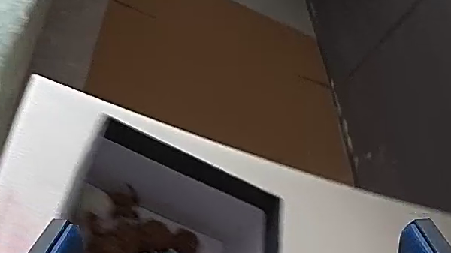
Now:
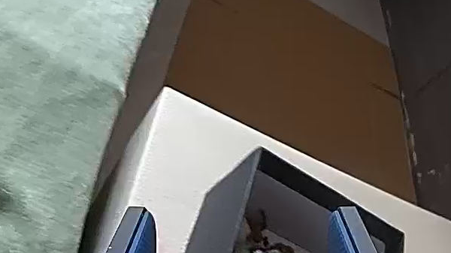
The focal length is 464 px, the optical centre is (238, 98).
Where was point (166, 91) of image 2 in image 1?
[38, 80]
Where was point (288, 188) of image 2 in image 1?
[147, 159]
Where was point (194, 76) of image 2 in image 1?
[110, 82]
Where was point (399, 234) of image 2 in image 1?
[275, 200]
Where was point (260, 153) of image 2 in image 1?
[106, 121]
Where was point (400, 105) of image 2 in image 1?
[330, 93]
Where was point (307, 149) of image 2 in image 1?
[236, 145]
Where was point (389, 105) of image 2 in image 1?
[319, 94]
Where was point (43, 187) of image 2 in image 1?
out of view
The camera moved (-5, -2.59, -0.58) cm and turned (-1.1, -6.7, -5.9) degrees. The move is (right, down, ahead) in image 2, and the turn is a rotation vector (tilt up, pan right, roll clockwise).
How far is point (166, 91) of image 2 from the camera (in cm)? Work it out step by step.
Match in image 1: (38, 80)
Lens distortion: too large to triangulate
Estimated depth ≈ 30.8 cm
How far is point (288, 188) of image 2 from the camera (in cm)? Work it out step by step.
Match in image 1: (147, 159)
Lens distortion: small
Without the rotation = (147, 159) rotated by (1.1, 6.7, 5.9) degrees = (197, 142)
Disparity in x = 197 - 288 = -91 px
Pixels from centre = 197 - 238 = -41 px
Depth = (focal length × move right - pixels from centre × move ahead) / disparity = (464 × (-5) - (-41) × (-0.58)) / (-91) = (-2320 - 23.78) / (-91) = -2343.78 / (-91) = 25.8 cm
